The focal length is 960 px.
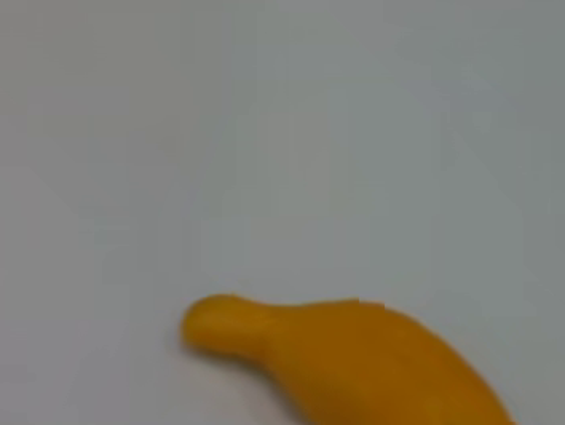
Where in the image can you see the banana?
[407,408]

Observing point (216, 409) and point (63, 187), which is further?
point (63, 187)

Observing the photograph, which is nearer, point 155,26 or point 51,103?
point 51,103

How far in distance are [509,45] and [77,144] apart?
0.676ft

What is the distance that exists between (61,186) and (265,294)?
0.272 ft

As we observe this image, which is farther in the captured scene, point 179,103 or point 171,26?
point 171,26

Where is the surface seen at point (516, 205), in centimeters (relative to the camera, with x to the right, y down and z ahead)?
(8.3, -0.3, 34.7)

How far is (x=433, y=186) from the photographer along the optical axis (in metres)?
0.351

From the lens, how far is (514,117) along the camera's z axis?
1.290 ft

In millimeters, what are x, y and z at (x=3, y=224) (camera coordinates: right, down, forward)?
(-89, 4, 306)

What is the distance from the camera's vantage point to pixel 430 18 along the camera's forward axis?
1.480 feet

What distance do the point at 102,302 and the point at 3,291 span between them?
0.029 metres

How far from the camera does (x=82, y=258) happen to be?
0.299 meters

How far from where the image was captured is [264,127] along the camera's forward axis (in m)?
0.367

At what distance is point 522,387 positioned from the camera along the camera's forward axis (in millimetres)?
280

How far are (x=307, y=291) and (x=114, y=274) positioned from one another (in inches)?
2.35

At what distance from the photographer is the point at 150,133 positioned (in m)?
0.354

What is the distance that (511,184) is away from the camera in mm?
357
